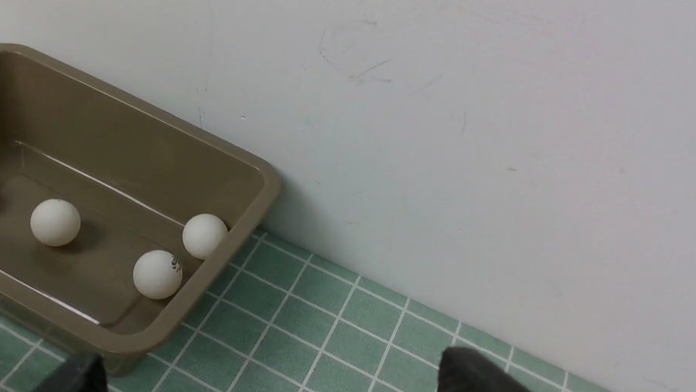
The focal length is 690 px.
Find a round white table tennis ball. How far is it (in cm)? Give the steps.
Location: (156, 267)
Endpoints: (133, 274), (182, 274)
Size in pixels = 182 - 133 = 49 px
Physical size ≈ 3.9 cm
Depth = focal length * physical size / size in pixels = 690 * 3.9 / 49 = 54.9 cm
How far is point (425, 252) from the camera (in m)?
0.589
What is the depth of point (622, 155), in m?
0.465
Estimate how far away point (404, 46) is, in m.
0.484
